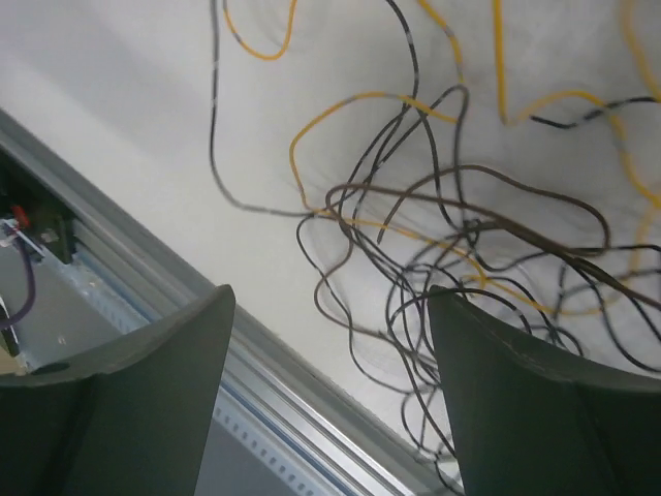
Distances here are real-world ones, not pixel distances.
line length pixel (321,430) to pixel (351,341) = 0.099 meters.
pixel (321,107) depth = 0.177 meters.
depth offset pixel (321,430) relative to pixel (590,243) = 0.147 meters.
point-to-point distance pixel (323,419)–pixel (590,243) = 0.211 meters.
